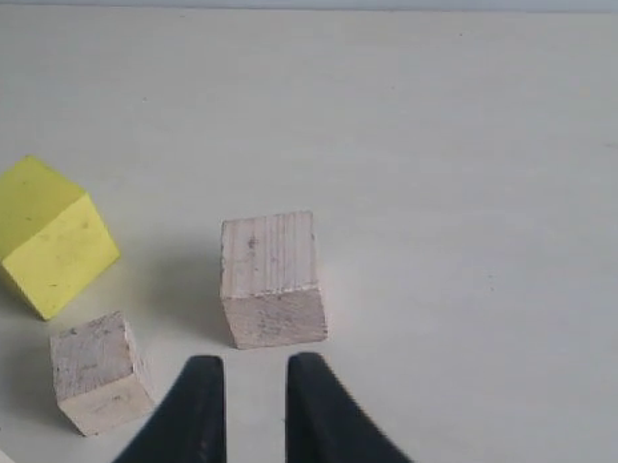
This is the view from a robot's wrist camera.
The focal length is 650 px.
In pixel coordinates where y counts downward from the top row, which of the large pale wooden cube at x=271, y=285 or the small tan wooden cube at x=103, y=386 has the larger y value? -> The small tan wooden cube.
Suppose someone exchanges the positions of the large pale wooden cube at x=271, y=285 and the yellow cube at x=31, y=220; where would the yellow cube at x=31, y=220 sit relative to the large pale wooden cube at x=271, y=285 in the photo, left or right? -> Right.
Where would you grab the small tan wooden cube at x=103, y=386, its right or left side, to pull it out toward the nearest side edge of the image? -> Left.
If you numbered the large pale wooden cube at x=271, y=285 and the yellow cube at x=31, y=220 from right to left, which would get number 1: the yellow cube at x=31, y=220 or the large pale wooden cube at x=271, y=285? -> The large pale wooden cube.
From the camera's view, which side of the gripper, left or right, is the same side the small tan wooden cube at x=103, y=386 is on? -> Left.
